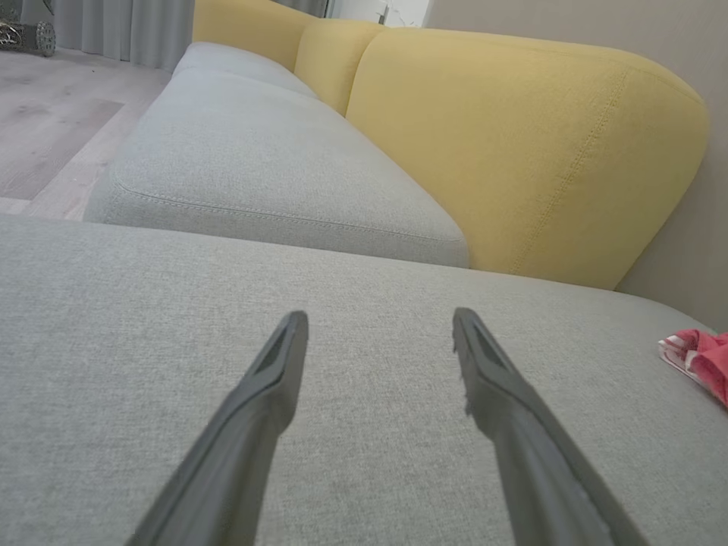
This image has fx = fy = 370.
(1) Looking at this photo, is the point at x=283, y=506 or the point at x=713, y=57 farther from where the picture was taken?
Solution: point at x=713, y=57
(2) Depth to the point at x=701, y=376, please. Give it in millimeters. Just the number.
Solution: 310
(3) From this vantage point, how far off is the yellow backrest at x=522, y=152 in millimeters? Just the number.
Solution: 607
(4) camera distance: the point at x=411, y=127 less than the point at x=332, y=161? Reply YES or NO.
Solution: NO
(5) I'd like the distance from the camera to the point at x=644, y=522. Give it in millimeters. Just the number.
Solution: 172
(6) Give me the range from the camera to the point at x=549, y=349. Give it in millimeters. Just the number.
Solution: 290
(7) The yellow backrest at x=522, y=152 is how far from the point at x=283, y=506 in millimeters? Just the number.
Solution: 624
